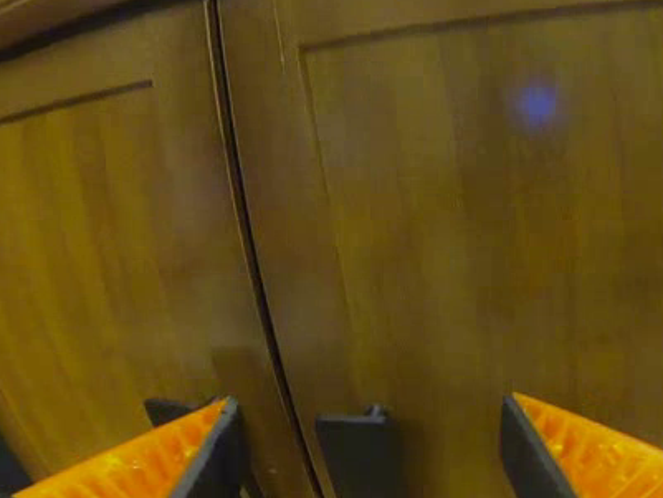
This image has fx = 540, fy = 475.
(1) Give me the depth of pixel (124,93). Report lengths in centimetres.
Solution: 21.0 cm or so.
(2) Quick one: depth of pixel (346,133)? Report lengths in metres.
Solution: Roughly 0.186 m from the viewpoint.
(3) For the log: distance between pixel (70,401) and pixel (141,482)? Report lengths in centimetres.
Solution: I get 23.8 cm.
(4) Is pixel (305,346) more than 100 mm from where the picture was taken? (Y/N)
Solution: Y
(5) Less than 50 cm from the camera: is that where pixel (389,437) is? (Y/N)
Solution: Y
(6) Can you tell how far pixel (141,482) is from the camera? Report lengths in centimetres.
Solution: Around 10.7 cm.
